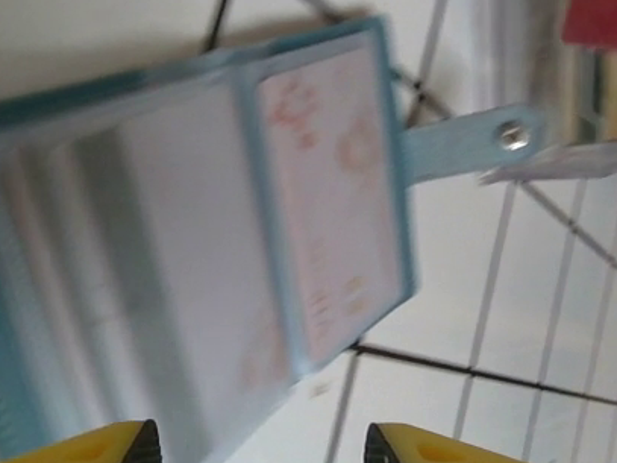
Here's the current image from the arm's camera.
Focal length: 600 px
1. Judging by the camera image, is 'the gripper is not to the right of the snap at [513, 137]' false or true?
true
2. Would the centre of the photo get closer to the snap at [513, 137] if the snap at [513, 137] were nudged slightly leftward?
yes
